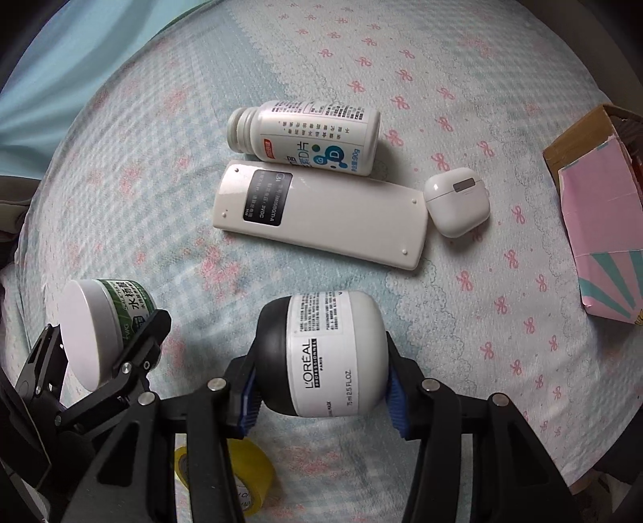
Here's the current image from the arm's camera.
(1) Could you estimate how far the spot at pixel 431,201 is from the camera?
A. 39 cm B. 14 cm C. 9 cm D. 23 cm
Solution: B. 14 cm
(2) Next: the spot at pixel 300,154 or the spot at pixel 365,388, which is closer to the camera?
A. the spot at pixel 365,388 B. the spot at pixel 300,154
Solution: A. the spot at pixel 365,388
(3) Tell me: the spot at pixel 380,201 or the spot at pixel 252,260, which is nearer the camera?
A. the spot at pixel 380,201 B. the spot at pixel 252,260
Solution: A. the spot at pixel 380,201
(4) Is the spot at pixel 274,264 at less than 29 cm from the camera?
A. Yes B. No
Solution: A. Yes
(5) What distance separates the spot at pixel 469,371 from the camera?
A. 5 cm B. 11 cm C. 7 cm D. 16 cm
Solution: D. 16 cm
(6) In three-dimensional space, how far apart are the spot at pixel 274,264 and the spot at pixel 300,154?
A. 25 cm B. 8 cm C. 14 cm D. 5 cm
Solution: B. 8 cm
